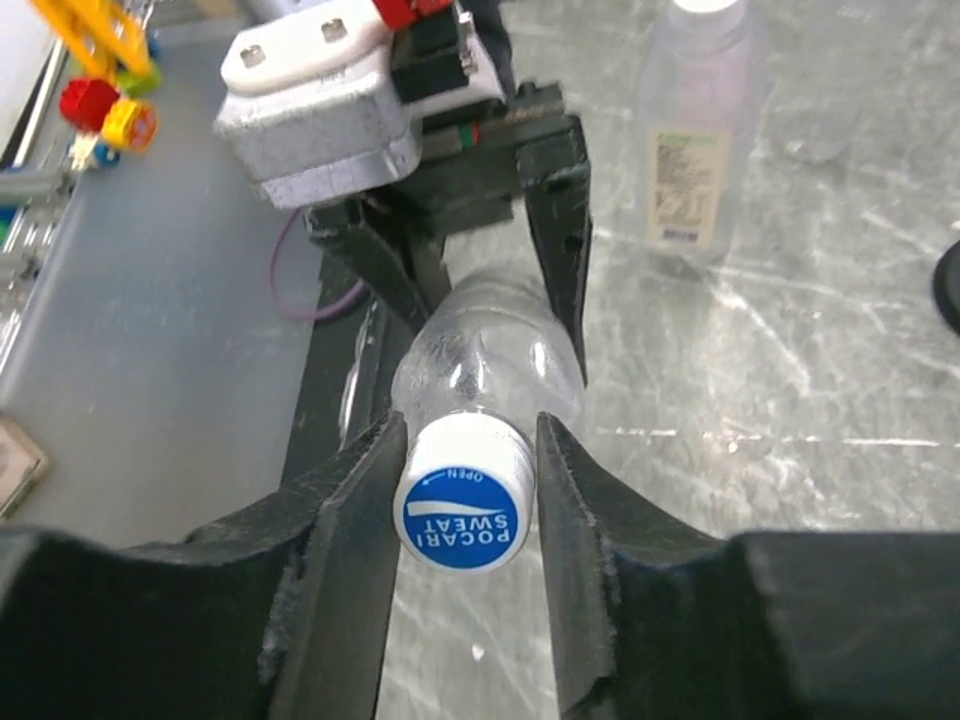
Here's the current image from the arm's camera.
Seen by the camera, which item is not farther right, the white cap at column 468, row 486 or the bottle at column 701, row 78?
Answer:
The white cap.
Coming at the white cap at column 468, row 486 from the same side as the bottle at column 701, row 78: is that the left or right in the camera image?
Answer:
Right.
